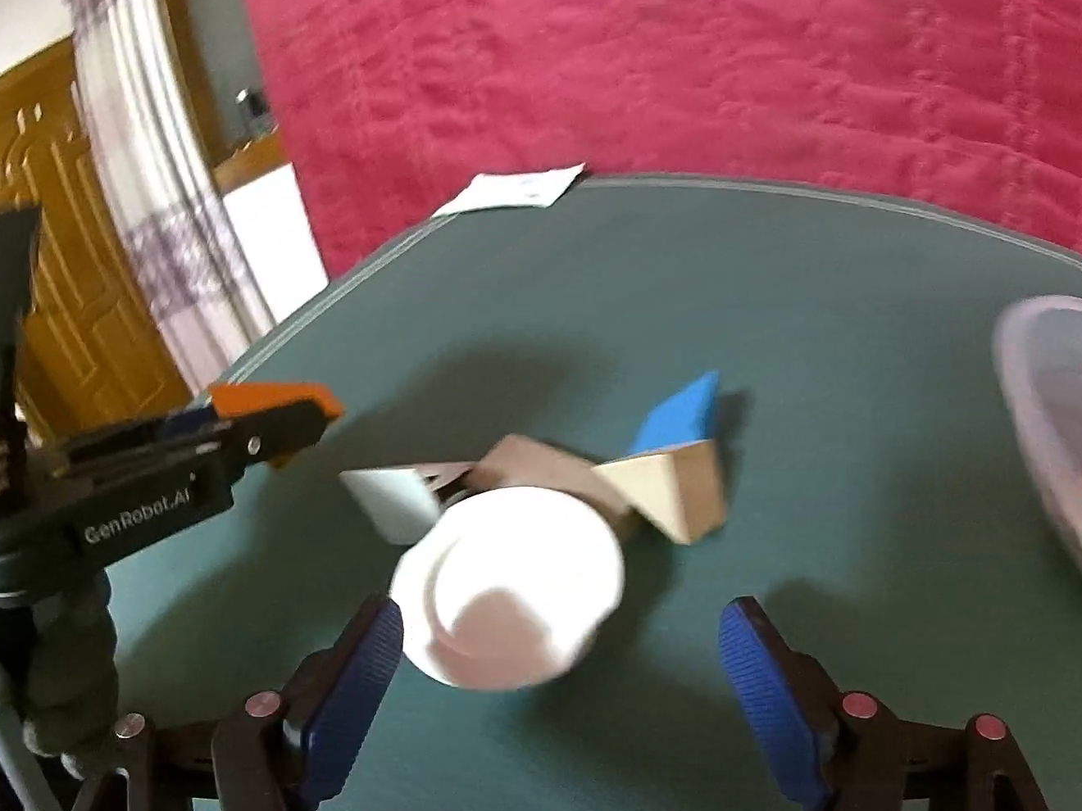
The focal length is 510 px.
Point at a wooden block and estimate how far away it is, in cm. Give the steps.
Pixel: (672, 485)
Edges: (653, 451), (674, 541)
Size in pixels = √((674 − 653)² + (541 − 451)²) = 92 px
True size ≈ 2.7 cm
Depth = focal length × true size / size in pixels = 510 × 2.7 / 92 = 15.0 cm
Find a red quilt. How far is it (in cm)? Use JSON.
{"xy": [604, 67], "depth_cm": 39.8}
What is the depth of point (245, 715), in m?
0.06
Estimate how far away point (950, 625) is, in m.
0.11
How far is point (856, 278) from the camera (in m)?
0.25
